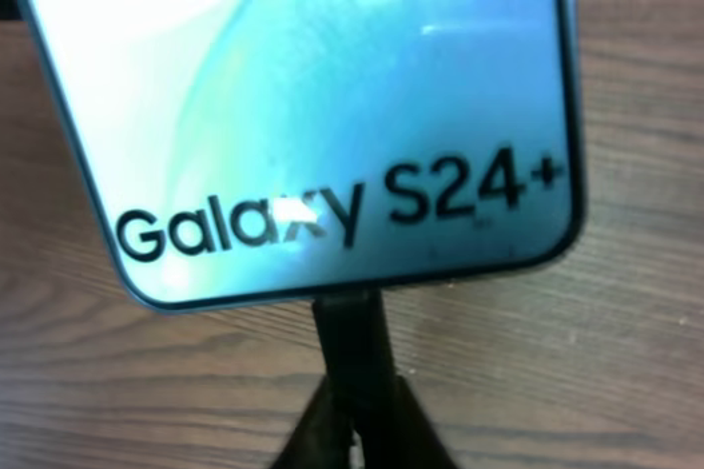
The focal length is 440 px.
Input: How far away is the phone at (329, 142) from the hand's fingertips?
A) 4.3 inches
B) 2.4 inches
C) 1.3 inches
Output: B) 2.4 inches
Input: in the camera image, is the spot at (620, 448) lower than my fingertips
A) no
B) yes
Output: B) yes
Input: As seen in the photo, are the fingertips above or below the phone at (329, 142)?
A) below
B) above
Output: A) below
